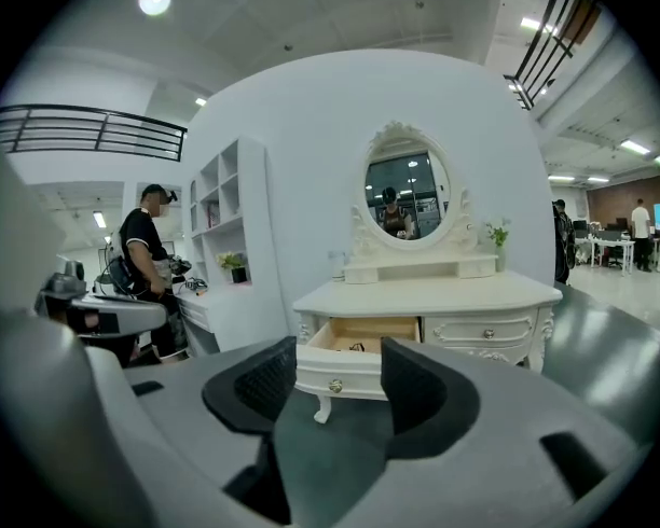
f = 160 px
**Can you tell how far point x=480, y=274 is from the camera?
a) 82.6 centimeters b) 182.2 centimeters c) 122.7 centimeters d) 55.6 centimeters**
d

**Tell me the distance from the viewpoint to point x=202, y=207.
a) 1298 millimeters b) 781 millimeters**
a

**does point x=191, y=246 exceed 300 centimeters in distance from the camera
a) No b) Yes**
a

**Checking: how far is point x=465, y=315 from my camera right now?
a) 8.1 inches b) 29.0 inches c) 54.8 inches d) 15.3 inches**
d

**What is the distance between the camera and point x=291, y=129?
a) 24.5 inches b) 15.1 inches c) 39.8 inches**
c

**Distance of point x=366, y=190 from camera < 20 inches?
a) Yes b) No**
b

